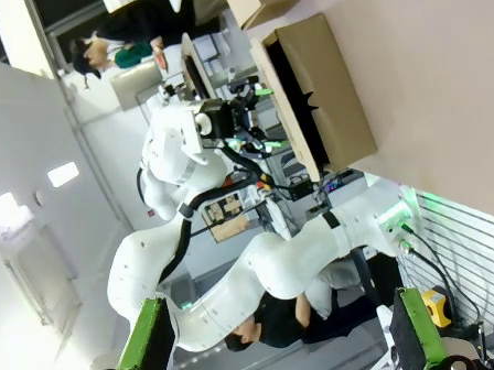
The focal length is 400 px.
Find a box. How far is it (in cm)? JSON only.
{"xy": [299, 62], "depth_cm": 57.6}
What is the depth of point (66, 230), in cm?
374.5
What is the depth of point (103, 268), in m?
4.185
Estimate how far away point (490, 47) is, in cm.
30.3
